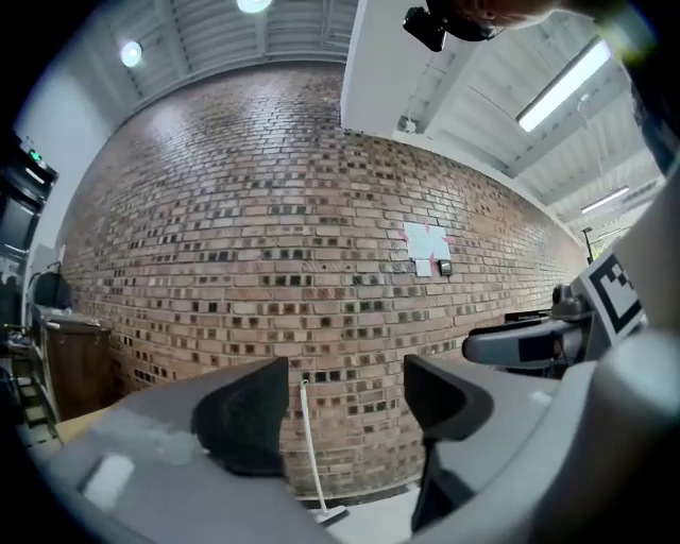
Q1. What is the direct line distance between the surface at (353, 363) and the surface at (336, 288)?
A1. 34.1 cm

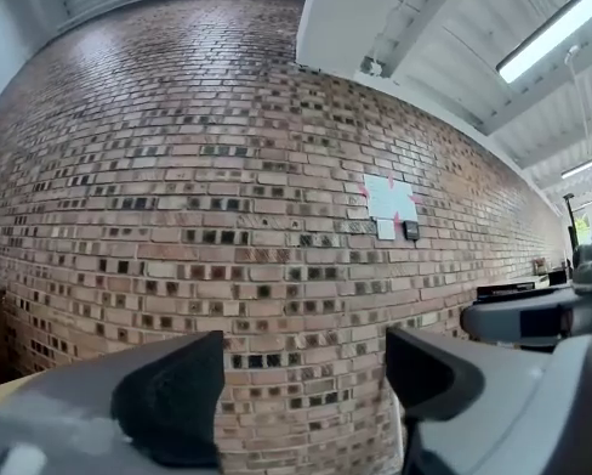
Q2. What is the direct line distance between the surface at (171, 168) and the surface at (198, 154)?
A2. 12.0 cm

